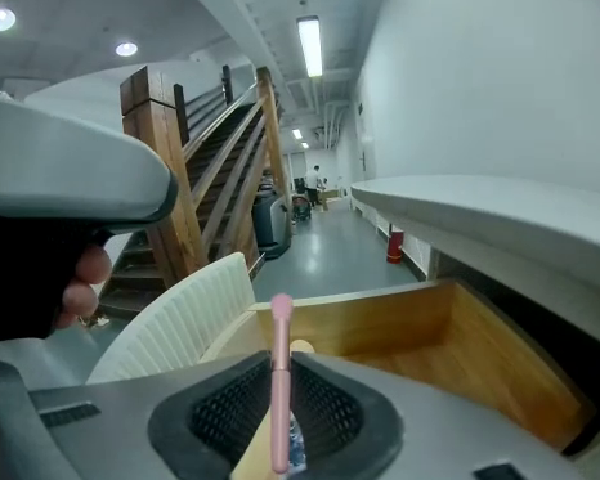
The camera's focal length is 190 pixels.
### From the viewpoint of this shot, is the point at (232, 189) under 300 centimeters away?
yes

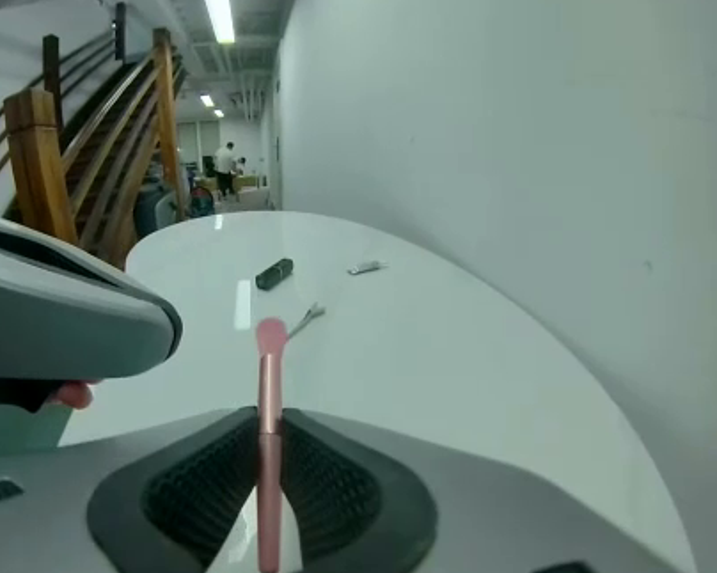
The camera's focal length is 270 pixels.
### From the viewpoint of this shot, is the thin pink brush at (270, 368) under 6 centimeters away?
no

